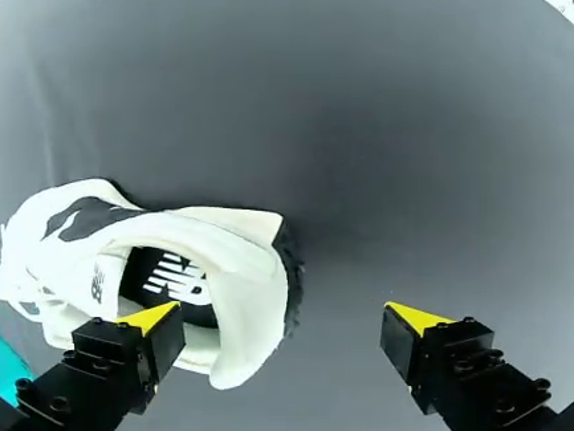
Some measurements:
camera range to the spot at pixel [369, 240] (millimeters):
196
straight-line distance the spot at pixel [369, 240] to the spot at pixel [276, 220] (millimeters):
68
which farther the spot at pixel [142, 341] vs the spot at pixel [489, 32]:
spot at pixel [489, 32]
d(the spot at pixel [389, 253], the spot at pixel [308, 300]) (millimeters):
69
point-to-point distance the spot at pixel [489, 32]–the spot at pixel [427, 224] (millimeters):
204
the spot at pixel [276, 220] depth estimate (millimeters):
190
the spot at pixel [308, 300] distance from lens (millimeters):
202
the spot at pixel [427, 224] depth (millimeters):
192
